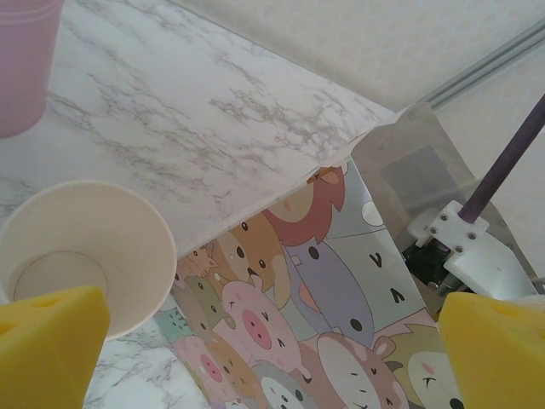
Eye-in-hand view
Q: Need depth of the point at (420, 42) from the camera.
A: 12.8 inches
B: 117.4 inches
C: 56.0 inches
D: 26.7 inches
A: D: 26.7 inches
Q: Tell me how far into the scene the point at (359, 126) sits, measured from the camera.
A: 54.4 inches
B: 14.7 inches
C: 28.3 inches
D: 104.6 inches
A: C: 28.3 inches
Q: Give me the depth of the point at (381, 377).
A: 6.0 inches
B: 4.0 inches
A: A: 6.0 inches
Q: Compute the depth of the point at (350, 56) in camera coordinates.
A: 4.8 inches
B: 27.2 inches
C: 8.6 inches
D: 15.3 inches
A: B: 27.2 inches
